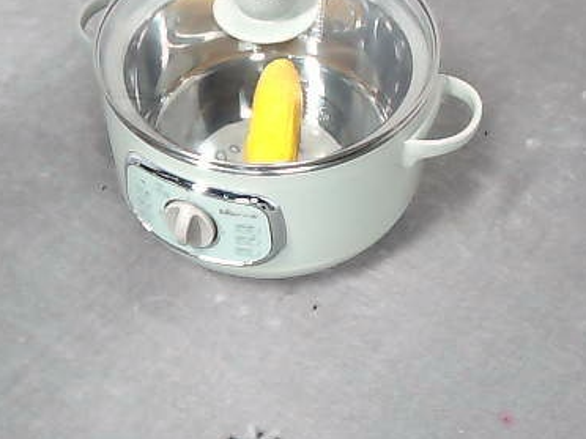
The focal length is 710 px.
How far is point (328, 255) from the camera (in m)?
0.515
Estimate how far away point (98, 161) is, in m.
0.623
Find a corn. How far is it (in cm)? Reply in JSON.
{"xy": [278, 110], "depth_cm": 55.0}
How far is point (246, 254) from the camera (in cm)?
49.4
